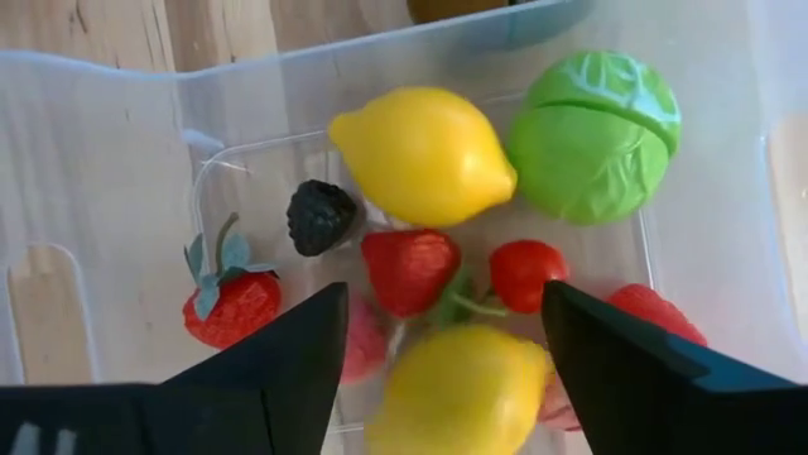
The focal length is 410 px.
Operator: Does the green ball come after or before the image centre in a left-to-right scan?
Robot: after
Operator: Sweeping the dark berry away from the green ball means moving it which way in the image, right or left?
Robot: left
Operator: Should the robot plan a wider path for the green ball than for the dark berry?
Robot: yes
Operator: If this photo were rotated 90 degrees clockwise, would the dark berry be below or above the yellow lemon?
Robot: above
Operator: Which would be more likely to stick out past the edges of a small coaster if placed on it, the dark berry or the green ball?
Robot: the green ball
